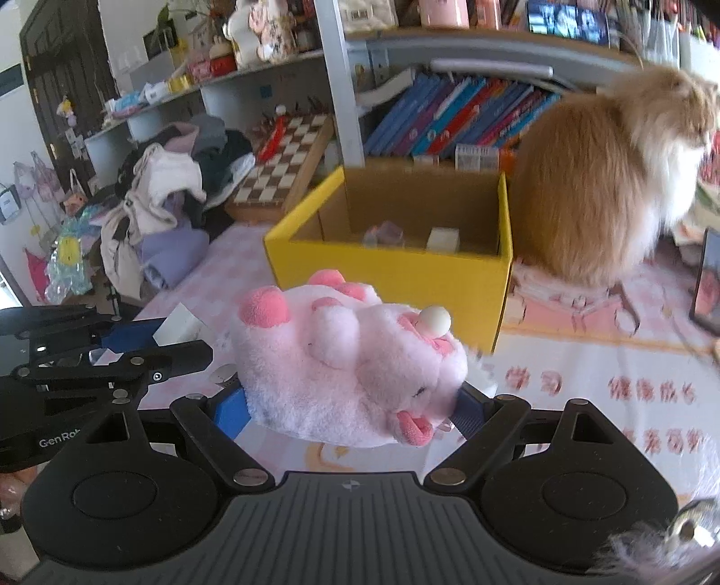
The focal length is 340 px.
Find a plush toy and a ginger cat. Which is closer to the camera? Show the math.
Plush toy: at (336, 366), depth ≈ 11.4 cm
Ginger cat: at (606, 169), depth ≈ 30.2 cm
Compare the depths: 11.4 < 30.2
Closer: plush toy
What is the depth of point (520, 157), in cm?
40.8
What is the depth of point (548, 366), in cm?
30.2
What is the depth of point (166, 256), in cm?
50.7
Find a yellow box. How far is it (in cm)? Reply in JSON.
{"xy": [336, 226], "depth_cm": 48.7}
